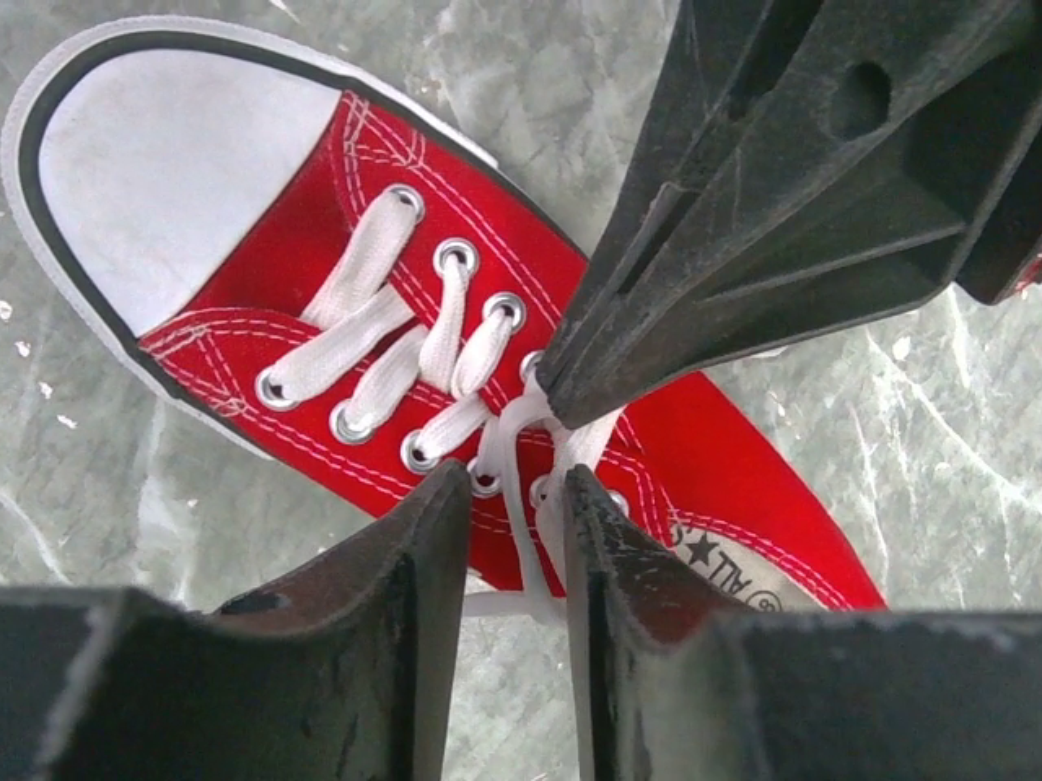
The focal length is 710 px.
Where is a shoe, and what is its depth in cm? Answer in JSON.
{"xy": [300, 253], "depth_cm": 14.6}
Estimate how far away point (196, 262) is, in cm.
13.6
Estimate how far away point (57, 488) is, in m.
0.172
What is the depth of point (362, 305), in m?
0.149
